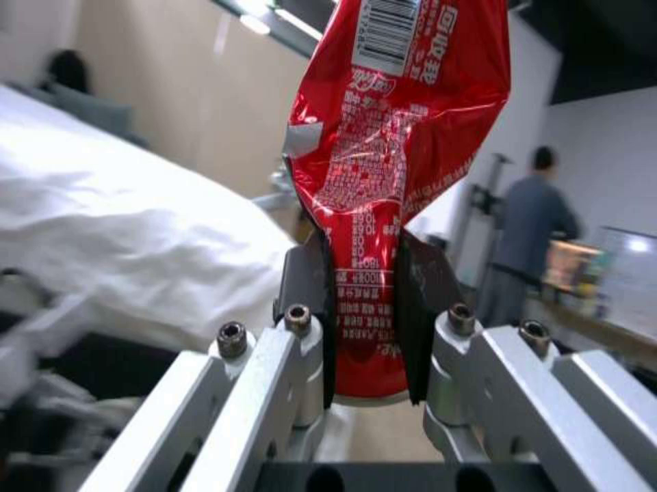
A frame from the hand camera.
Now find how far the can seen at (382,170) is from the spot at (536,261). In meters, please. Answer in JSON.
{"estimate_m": 3.004}

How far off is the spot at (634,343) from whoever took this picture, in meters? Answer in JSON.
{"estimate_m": 2.404}

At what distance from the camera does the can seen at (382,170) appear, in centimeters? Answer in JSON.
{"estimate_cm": 11.7}

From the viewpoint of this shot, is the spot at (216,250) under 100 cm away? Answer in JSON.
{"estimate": true}

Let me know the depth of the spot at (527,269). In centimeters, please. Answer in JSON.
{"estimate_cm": 263.3}

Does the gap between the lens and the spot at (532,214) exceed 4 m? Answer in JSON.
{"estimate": false}

